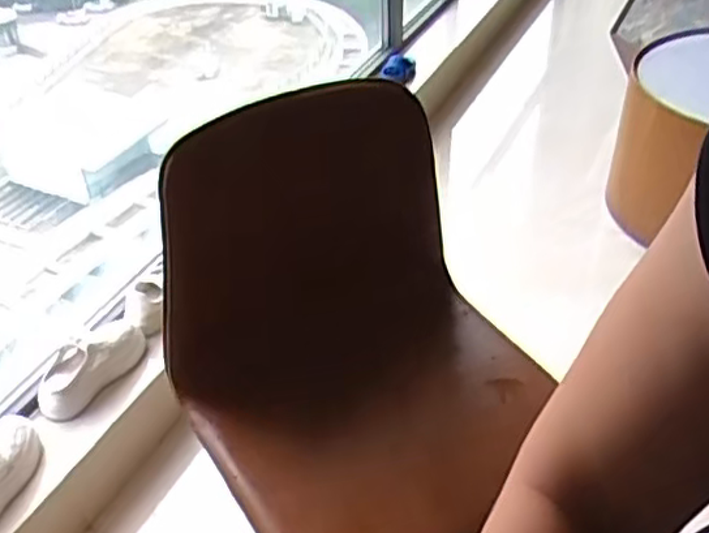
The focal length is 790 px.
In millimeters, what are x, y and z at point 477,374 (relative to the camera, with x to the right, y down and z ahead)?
(135, 119, 865)

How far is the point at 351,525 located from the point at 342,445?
3.72 inches

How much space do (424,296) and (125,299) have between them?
3.253ft

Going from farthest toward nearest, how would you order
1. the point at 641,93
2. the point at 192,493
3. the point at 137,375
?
the point at 641,93
the point at 192,493
the point at 137,375

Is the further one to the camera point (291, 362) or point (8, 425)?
point (8, 425)

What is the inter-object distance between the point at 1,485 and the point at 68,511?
14.4cm

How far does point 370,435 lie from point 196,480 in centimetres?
119.0

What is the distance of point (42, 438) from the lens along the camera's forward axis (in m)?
1.569

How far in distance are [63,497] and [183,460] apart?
326mm

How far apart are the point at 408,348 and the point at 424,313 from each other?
5.1 centimetres

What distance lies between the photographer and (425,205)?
0.949 m

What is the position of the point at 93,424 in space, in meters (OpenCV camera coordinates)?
(-0.549, 0.331, 1.624)

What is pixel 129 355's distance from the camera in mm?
1698

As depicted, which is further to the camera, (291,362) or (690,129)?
(690,129)

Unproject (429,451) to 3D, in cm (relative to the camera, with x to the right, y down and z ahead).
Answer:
(7.7, 19.0, 80.1)

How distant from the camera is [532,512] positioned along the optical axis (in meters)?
0.365

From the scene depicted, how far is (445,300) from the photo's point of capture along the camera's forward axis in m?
1.009

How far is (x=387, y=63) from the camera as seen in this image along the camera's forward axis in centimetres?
290.3

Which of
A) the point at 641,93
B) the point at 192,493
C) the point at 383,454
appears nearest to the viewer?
the point at 383,454

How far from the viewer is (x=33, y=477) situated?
1471 millimetres

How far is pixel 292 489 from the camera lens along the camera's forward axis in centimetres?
75.0

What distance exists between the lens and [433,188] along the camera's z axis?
93.5 centimetres

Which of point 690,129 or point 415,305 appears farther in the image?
point 690,129
